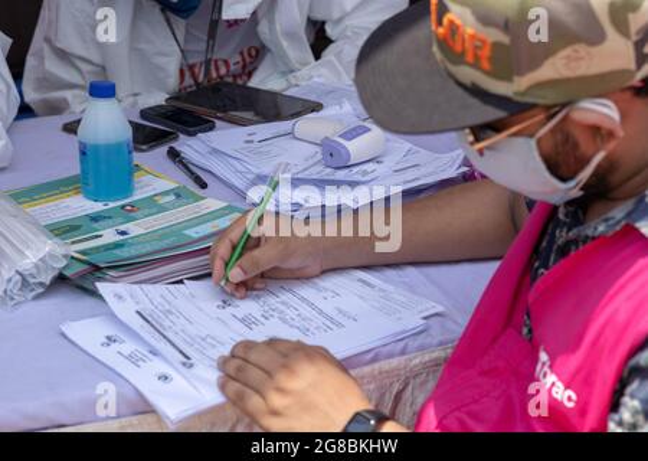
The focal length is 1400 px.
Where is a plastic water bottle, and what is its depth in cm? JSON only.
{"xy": [105, 147], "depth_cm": 164.8}
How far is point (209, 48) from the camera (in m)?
2.33
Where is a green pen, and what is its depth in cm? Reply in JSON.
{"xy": [254, 222], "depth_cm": 150.8}
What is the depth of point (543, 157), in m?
1.26
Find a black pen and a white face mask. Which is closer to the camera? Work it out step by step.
Black pen: at (186, 167), depth: about 177.3 cm
White face mask: at (530, 163), depth: about 126.9 cm
Compare the depths: 126.9 < 177.3
Closer to the camera: white face mask
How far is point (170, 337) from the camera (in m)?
1.39
